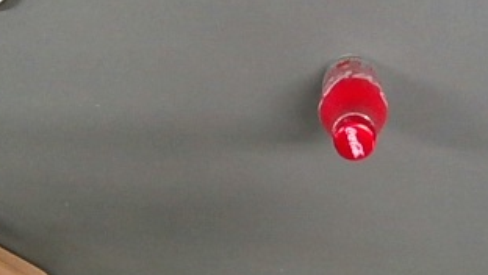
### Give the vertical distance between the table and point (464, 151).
Around 0.0 centimetres

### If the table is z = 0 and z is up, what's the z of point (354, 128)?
Around 19.0 centimetres

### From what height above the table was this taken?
Around 55.8 centimetres

